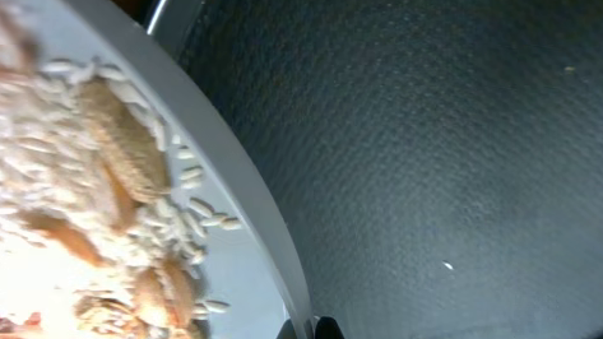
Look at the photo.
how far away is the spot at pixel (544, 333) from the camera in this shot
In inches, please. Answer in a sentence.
The spot at pixel (544, 333) sits 10.6 in from the camera.
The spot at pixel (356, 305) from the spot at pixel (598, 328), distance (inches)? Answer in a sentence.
Going straight from the spot at pixel (356, 305) to the spot at pixel (598, 328) covers 7.1 in.
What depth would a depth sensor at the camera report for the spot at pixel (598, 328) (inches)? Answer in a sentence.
In camera coordinates, the spot at pixel (598, 328) has a depth of 10.7 in.
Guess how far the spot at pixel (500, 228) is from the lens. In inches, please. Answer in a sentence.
The distance from the camera to the spot at pixel (500, 228) is 8.7 in.
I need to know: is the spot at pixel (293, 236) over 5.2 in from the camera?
Yes
